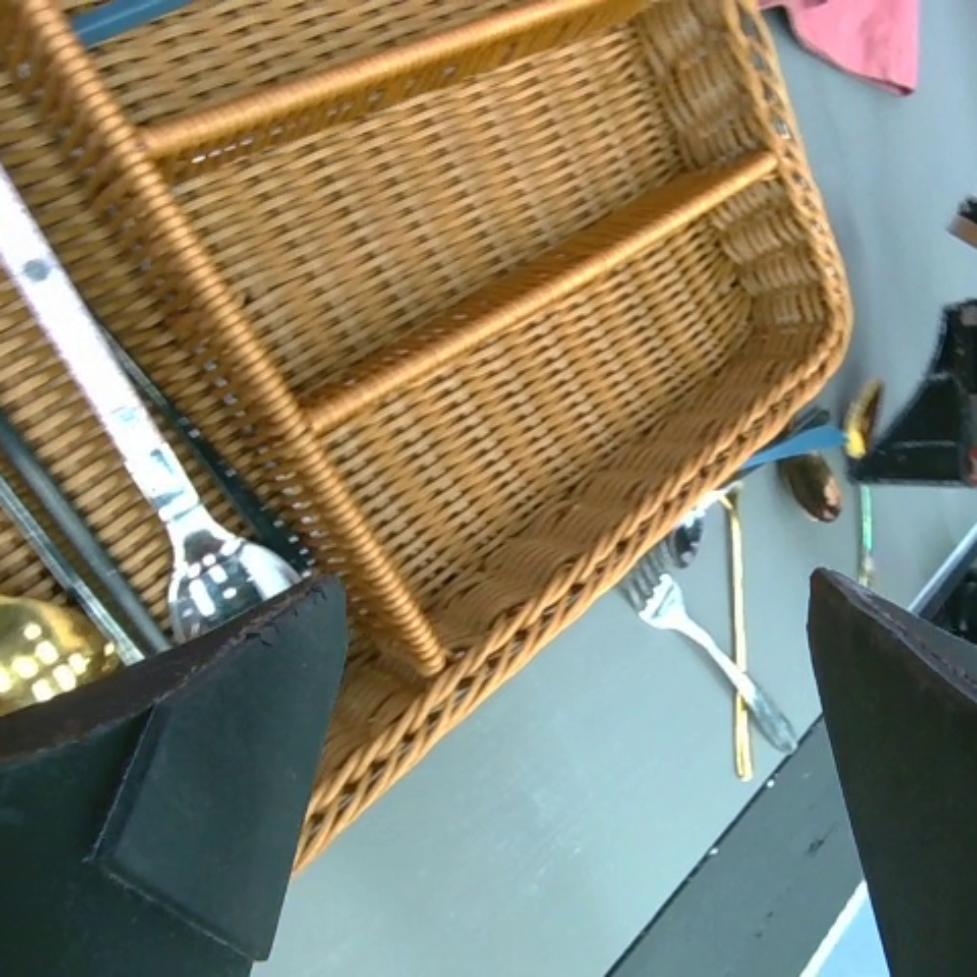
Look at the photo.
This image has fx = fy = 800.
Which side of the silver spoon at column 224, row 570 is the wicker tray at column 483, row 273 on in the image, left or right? right
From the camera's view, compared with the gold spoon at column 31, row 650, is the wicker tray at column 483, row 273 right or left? right
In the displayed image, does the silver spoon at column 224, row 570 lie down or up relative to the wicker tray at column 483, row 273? down
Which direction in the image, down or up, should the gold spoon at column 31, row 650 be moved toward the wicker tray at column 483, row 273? up
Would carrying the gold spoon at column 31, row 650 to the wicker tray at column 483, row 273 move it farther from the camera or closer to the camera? farther
